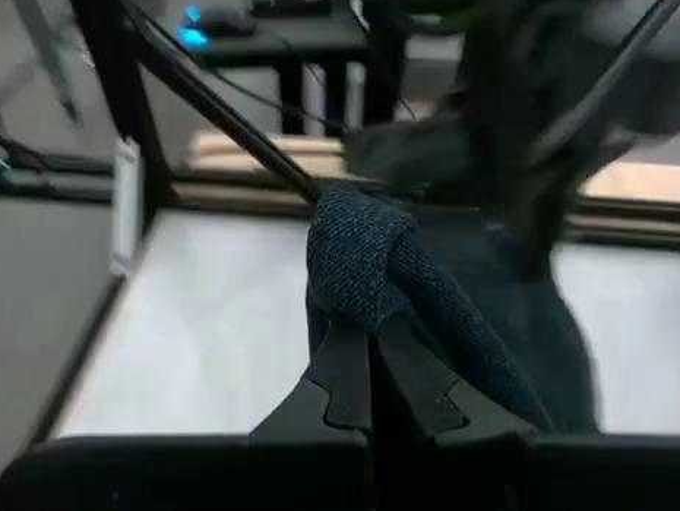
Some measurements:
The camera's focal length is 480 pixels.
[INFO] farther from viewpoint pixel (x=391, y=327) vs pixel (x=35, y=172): Pixel (x=35, y=172)
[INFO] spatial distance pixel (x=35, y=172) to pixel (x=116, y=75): 24.7 centimeters
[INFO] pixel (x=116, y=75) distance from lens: 45.6 centimeters
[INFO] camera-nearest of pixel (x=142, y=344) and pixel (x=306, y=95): Pixel (x=142, y=344)
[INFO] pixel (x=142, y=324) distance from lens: 48.2 centimeters
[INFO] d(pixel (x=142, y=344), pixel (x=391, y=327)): 43.0 centimeters
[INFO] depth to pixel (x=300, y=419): 6.1 centimeters
